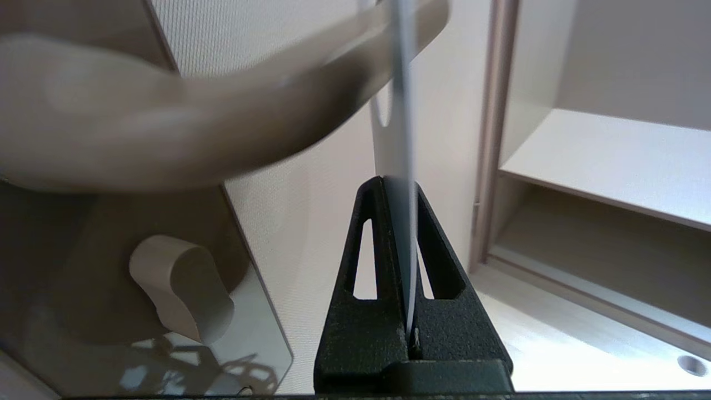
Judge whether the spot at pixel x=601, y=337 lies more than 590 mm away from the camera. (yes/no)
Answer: Yes
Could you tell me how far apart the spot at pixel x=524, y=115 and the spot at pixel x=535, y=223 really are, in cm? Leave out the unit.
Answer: 40.5
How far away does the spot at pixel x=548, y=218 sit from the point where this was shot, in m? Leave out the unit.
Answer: 1.229
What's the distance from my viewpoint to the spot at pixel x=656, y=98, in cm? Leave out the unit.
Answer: 102.3
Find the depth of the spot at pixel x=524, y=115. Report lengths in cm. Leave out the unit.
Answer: 100.3
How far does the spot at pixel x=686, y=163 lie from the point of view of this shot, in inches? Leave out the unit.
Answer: 36.0
